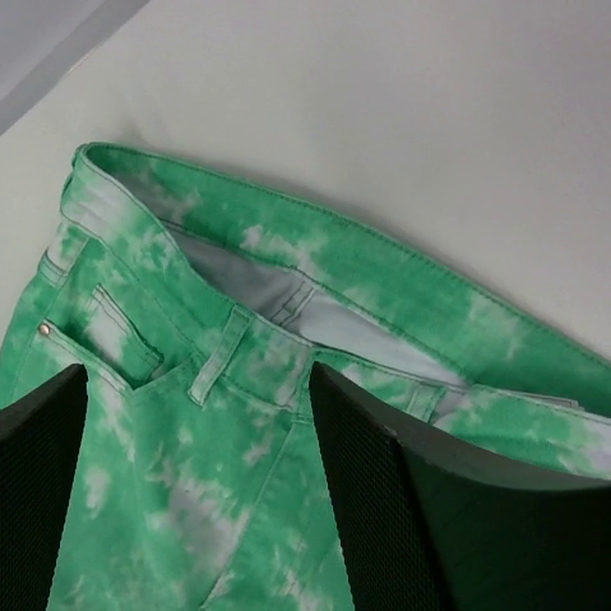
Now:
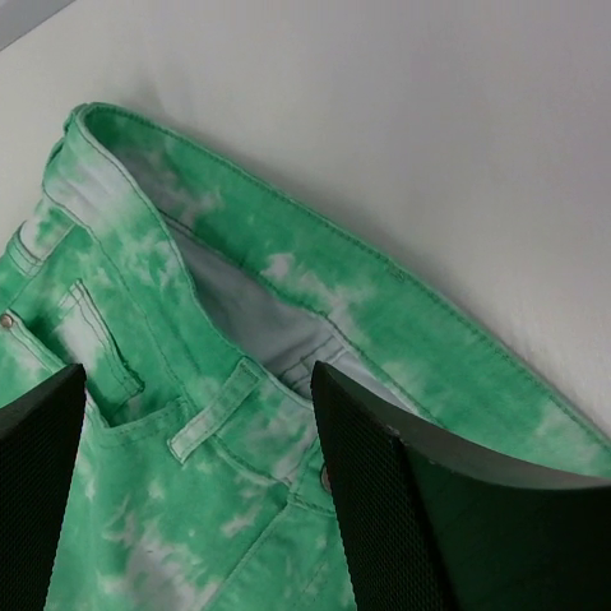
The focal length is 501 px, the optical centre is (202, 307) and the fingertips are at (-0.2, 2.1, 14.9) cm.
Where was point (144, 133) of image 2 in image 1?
[133, 160]
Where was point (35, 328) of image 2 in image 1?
[68, 332]
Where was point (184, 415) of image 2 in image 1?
[197, 366]
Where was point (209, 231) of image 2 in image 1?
[195, 223]
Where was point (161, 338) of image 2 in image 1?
[170, 311]
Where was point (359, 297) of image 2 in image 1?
[316, 246]
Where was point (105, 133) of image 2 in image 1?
[104, 163]
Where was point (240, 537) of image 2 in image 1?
[261, 466]
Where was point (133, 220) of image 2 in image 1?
[134, 223]
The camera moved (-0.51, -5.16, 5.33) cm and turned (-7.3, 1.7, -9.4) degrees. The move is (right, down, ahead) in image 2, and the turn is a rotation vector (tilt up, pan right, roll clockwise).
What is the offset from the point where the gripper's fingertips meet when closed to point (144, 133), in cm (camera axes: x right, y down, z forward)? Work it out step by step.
Match in image 1: (133, 160)
Lens distortion: small
With the camera's turn undone = (133, 160) rotated by (7.3, -1.7, 9.4) degrees = (146, 76)
Parallax in y = 76 - 133 = -57 px
Pixels from centre = 76 - 307 = -231 px
Depth = (focal length * move down - pixels from centre * move ahead) / parallax = (501 * (-5.16) - (-231) * 5.33) / (-57) = (-2585.16 - (-1231.23)) / (-57) = -1353.93 / (-57) = 23.8 cm
Right of the camera = (x - centre x) * depth / focal length = (144 - 202) * 23.8 / 501 = -2.8 cm
Down from the camera = (y - centre y) * depth / focal length = (133 - 307) * 23.8 / 501 = -8.3 cm
From the fingertips = (right, down, depth) - fingertips = (-2.8, -8.3, 23.8) - (-0.2, 2.1, 14.9) = (-2.6, -10.4, 8.9) cm
Between the fingers? no
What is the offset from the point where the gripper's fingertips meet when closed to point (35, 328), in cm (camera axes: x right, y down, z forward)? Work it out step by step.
Match in image 1: (68, 332)
Lens distortion: small
With the camera's turn undone = (68, 332) rotated by (7.3, -1.7, 9.4) degrees = (54, 244)
Parallax in y = 244 - 328 = -84 px
Pixels from centre = 244 - 307 = -63 px
Depth = (focal length * move down - pixels from centre * move ahead) / parallax = (501 * (-5.16) - (-63) * 5.33) / (-84) = (-2585.16 - (-335.79)) / (-84) = -2249.37 / (-84) = 26.8 cm
Right of the camera = (x - centre x) * depth / focal length = (35 - 202) * 26.8 / 501 = -8.9 cm
Down from the camera = (y - centre y) * depth / focal length = (328 - 307) * 26.8 / 501 = 1.1 cm
From the fingertips = (right, down, depth) - fingertips = (-8.9, 1.1, 26.8) - (-0.2, 2.1, 14.9) = (-8.7, -1.0, 11.9) cm
Between the fingers? no
